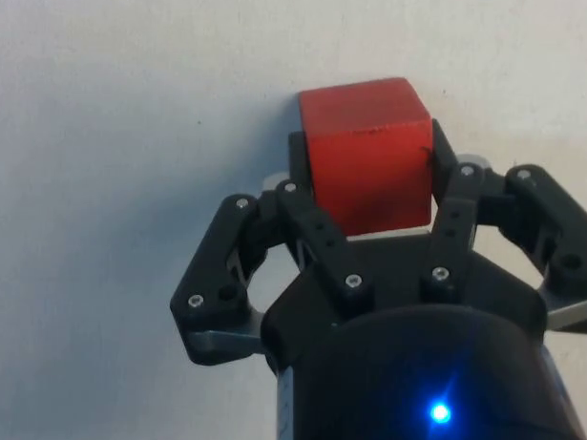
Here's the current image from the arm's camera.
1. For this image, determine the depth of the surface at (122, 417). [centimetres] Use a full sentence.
Along the camera's viewing axis, the surface at (122, 417) is 35.4 centimetres out.
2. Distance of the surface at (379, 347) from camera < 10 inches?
yes
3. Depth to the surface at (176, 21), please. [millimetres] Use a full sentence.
In camera coordinates, the surface at (176, 21) has a depth of 237 millimetres.
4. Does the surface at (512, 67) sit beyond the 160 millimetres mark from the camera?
yes
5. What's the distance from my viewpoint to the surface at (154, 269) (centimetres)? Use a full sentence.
The estimated depth of the surface at (154, 269) from the camera is 29.9 centimetres.
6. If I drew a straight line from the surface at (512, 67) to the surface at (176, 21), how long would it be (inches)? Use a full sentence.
The surface at (512, 67) and the surface at (176, 21) are 5.8 inches apart.
